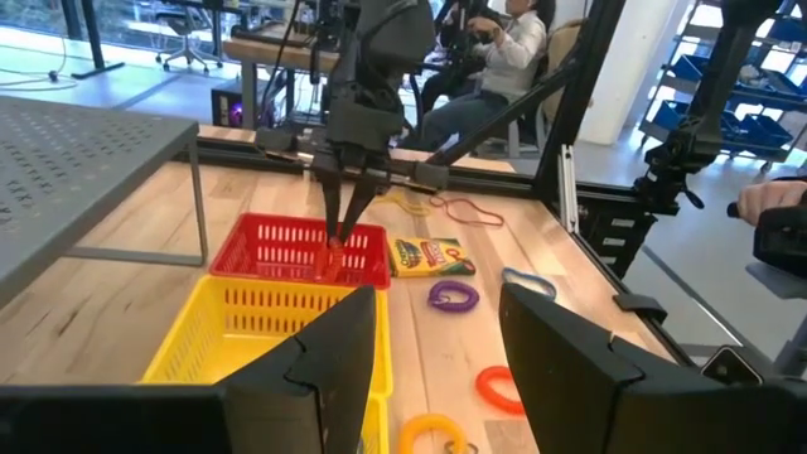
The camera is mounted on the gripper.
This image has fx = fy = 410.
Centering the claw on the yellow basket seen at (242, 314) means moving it 15.1 cm left and 13.1 cm down.
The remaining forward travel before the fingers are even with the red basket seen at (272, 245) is 31.4 cm.
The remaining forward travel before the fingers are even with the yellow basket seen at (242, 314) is 20.7 cm.
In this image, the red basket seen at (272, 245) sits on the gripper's left.
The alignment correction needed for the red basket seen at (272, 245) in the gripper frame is 15.6 cm left and 11.1 cm down.
